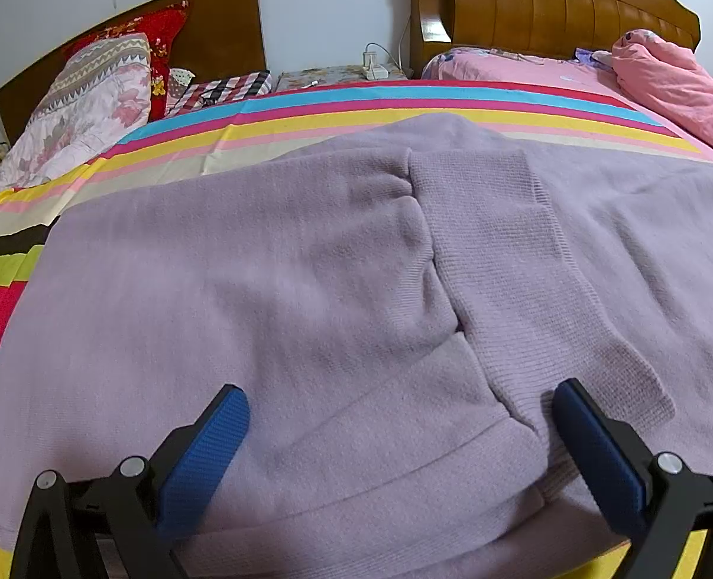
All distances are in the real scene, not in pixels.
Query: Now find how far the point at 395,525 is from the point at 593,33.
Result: 185.3 centimeters.
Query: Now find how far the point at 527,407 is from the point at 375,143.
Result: 17.9 centimeters.
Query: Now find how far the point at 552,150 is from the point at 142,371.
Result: 29.3 centimeters.
